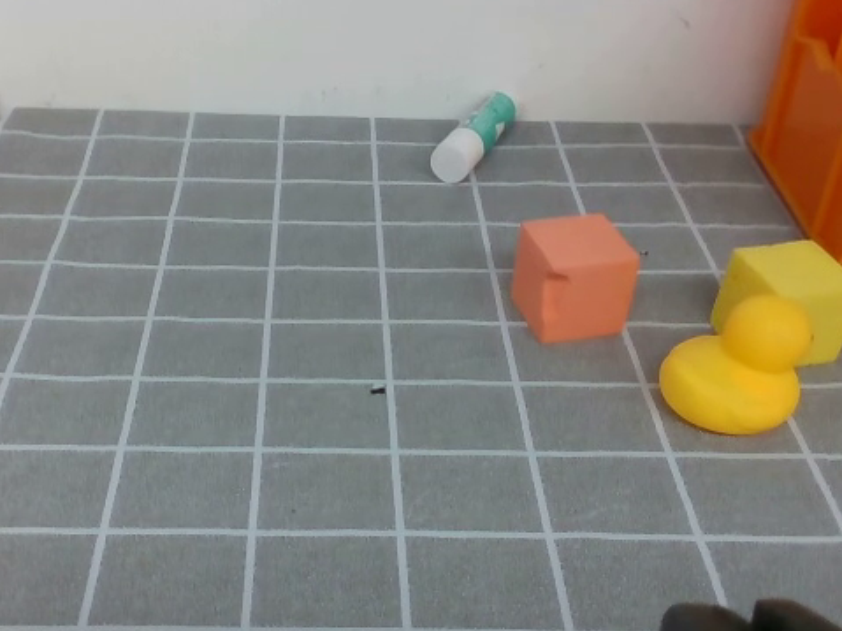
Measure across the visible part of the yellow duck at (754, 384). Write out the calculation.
Physical size ~ 3.7 cm
Edges: (721, 335), (780, 422)
Apparent size = sqrt((780 - 721)**2 + (422 - 335)**2) = 105 px
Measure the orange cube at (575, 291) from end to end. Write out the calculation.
Physical size ~ 5.0 cm
Edges: (575, 217), (575, 340)
Apparent size = 340 - 217 = 123 px
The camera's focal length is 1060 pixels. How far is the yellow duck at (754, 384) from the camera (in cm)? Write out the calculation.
Distance from the camera = focal length * physical size / apparent size = 1060 * 3.7 / 105 = 37.4 cm
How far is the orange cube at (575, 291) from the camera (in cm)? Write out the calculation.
Distance from the camera = focal length * physical size / apparent size = 1060 * 5.0 / 123 = 43.1 cm
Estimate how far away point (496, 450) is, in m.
0.38
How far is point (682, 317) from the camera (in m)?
0.45
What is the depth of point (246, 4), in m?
0.55
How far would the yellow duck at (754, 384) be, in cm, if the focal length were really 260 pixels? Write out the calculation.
Distance from the camera = focal length * physical size / apparent size = 260 * 3.7 / 105 = 9.2 cm
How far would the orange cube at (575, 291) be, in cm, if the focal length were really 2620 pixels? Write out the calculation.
Distance from the camera = focal length * physical size / apparent size = 2620 * 5.0 / 123 = 106.5 cm
